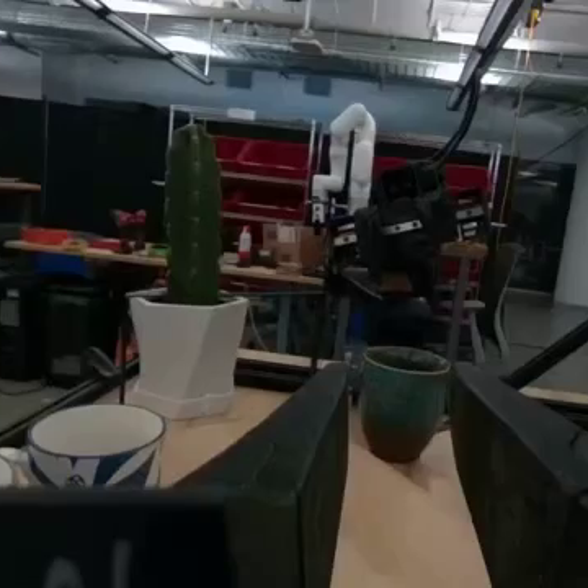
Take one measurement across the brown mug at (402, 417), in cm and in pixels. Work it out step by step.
Actual size: about 11.8 cm
Endpoints: (400, 463), (407, 349)
Size in pixels = sqrt((407 - 400)^2 + (463 - 349)^2) = 114 px
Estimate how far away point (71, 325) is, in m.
2.788
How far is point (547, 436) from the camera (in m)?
0.072
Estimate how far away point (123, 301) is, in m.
2.894
